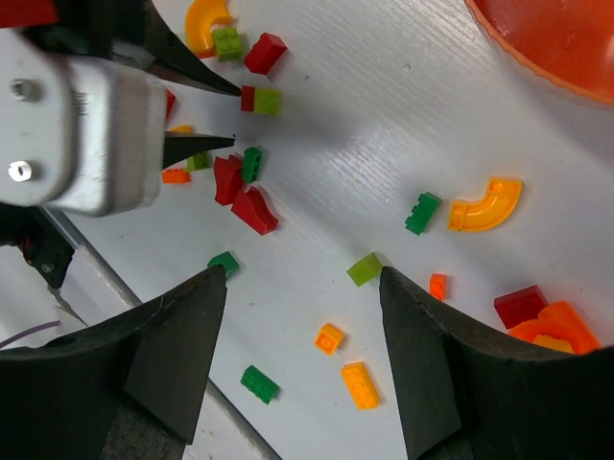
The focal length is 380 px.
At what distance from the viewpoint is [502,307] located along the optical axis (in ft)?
0.677

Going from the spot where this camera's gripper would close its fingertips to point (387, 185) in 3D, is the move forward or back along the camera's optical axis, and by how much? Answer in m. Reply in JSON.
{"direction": "forward", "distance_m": 0.081}

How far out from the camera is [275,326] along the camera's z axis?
0.304 m

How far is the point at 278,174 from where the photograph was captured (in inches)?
10.46

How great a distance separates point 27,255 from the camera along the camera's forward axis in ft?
1.482

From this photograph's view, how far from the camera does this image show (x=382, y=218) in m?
0.237

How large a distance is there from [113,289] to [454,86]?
0.375m

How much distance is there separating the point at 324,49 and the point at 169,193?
181 millimetres

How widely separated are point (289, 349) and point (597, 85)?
0.257 m

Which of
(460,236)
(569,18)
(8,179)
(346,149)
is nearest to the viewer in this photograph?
(8,179)

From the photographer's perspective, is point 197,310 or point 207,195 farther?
point 207,195

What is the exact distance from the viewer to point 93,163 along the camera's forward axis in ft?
0.311

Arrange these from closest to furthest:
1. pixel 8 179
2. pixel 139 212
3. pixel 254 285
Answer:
pixel 8 179
pixel 254 285
pixel 139 212

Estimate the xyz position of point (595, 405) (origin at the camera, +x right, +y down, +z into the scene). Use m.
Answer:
(0.029, 0.019, 0.039)

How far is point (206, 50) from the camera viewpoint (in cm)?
24.6

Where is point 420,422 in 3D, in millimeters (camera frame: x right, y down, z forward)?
(26, 47, 91)

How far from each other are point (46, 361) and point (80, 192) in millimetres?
57

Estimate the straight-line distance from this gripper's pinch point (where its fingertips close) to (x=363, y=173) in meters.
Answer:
0.107

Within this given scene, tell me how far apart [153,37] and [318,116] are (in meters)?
0.106

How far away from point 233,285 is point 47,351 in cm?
24.9

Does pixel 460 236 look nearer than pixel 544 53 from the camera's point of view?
No

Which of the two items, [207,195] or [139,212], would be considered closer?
[207,195]

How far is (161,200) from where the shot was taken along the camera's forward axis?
1.086 ft

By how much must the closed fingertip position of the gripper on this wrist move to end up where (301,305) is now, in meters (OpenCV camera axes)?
(-0.004, 0.040, 0.136)

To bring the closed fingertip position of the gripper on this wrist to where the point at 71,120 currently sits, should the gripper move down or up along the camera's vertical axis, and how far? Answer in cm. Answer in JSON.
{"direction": "up", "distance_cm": 4.5}

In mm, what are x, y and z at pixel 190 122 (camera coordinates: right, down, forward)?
(-97, -82, 292)

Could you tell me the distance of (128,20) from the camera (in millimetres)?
138
